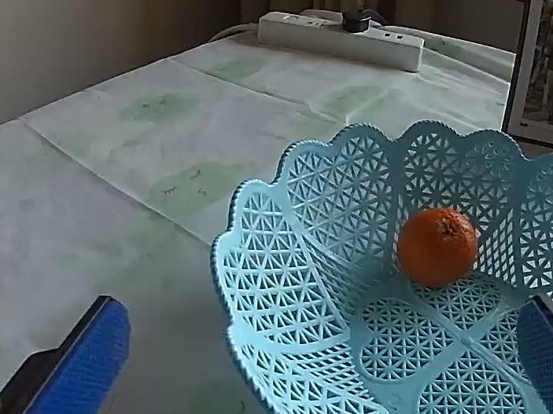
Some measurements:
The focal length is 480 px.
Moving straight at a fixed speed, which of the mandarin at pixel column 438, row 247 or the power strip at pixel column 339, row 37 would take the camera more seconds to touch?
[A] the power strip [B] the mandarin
[A] the power strip

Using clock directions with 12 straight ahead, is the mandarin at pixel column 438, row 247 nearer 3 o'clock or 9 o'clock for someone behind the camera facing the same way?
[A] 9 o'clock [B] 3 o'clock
[B] 3 o'clock

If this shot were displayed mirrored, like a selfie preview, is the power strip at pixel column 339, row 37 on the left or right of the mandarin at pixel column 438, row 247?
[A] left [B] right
[B] right

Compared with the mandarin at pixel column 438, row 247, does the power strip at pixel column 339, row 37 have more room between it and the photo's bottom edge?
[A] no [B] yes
[B] yes

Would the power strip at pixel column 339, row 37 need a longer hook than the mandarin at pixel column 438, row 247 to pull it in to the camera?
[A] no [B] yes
[B] yes

